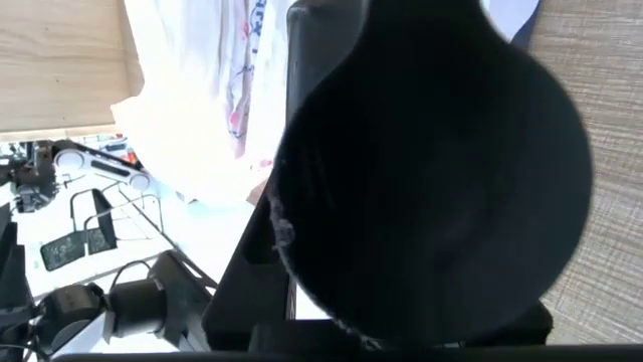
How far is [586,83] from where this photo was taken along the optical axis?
15.5 cm

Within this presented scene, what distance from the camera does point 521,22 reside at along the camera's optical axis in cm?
16.8

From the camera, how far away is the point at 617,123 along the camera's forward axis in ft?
0.490

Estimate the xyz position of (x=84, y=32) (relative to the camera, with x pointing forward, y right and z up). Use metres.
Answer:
(0.557, -0.403, 0.252)

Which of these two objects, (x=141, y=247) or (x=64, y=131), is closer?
(x=64, y=131)

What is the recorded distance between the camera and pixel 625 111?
0.483 ft

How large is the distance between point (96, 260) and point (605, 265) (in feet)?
9.523

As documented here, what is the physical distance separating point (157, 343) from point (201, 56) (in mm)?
449

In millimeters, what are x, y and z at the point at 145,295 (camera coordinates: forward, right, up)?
(496, -267, -174)

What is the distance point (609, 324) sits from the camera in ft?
0.541

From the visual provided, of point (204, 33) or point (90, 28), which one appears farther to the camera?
point (90, 28)

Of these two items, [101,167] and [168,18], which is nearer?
[168,18]

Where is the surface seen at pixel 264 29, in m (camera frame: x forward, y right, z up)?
(0.233, -0.040, 0.107)

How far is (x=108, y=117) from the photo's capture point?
24.56 inches

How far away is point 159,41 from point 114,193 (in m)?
2.832

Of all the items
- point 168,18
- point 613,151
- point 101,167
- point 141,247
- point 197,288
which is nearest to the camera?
point 613,151

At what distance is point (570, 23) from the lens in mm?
155

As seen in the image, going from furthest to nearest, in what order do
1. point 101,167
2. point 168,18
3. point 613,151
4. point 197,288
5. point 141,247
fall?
point 141,247 → point 101,167 → point 197,288 → point 168,18 → point 613,151

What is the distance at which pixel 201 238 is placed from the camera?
2.123m

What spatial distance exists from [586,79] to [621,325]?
0.121 meters

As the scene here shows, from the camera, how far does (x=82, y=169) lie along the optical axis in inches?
59.80

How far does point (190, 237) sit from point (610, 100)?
238.8 cm

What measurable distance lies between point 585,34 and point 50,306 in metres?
0.590
